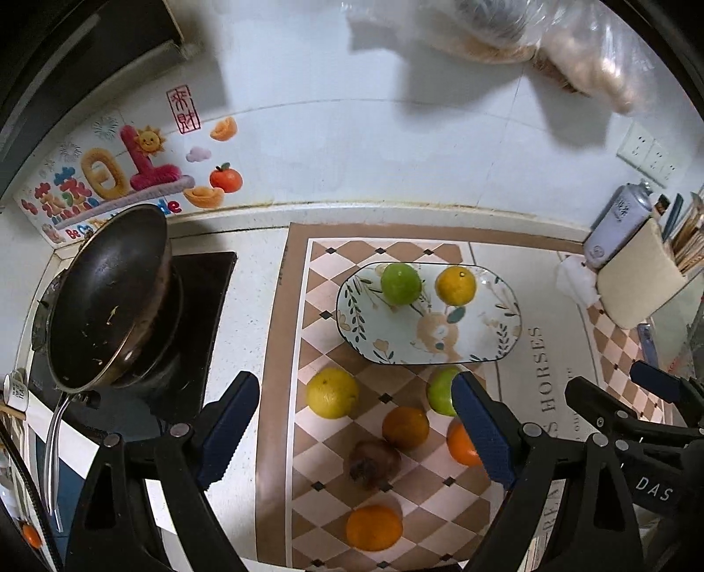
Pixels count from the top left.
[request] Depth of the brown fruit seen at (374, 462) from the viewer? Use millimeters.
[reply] 243 mm
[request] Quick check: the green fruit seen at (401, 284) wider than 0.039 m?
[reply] Yes
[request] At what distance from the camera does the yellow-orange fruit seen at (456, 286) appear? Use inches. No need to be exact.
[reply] 14 in
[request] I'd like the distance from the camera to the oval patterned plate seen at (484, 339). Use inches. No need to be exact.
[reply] 14 in
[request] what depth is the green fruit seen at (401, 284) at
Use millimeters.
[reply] 356 mm
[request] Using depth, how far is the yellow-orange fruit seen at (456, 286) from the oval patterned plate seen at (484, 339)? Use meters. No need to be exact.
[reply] 0.09 m
